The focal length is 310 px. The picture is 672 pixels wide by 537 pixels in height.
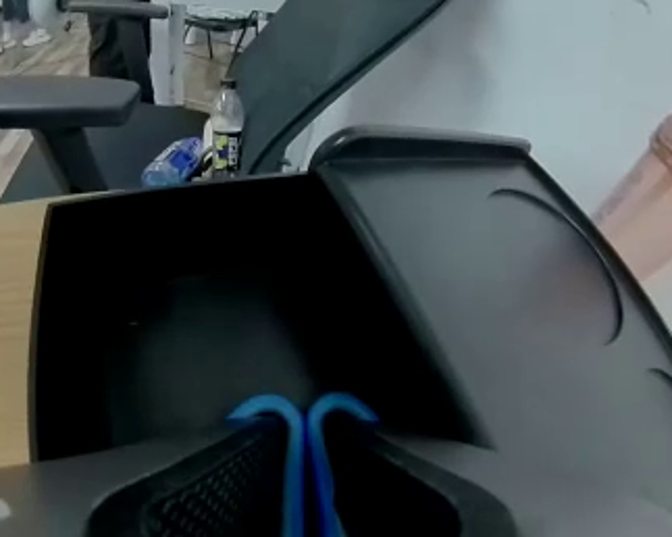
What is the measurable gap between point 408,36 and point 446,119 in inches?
8.00

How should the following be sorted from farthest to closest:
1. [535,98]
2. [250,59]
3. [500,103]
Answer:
[250,59]
[500,103]
[535,98]

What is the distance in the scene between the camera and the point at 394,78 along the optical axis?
24.65 inches

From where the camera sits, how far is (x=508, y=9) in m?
0.37

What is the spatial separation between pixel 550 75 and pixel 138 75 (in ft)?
3.25

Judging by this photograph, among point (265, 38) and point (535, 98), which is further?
point (265, 38)

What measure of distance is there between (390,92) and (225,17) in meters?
1.81

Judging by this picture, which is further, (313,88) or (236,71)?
(236,71)

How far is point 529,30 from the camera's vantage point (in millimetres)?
348

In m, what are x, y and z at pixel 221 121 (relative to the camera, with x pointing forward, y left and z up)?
(0.550, 0.217, 0.284)

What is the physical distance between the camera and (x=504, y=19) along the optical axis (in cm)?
37.8

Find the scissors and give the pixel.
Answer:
[304, 521]

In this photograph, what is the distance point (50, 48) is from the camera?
179.8 centimetres

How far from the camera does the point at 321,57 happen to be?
439mm

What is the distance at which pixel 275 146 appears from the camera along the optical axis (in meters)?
0.47

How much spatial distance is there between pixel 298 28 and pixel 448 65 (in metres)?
0.28

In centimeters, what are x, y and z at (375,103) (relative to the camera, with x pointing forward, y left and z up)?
(69.9, -9.8, 39.3)

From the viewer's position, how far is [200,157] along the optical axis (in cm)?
61.5
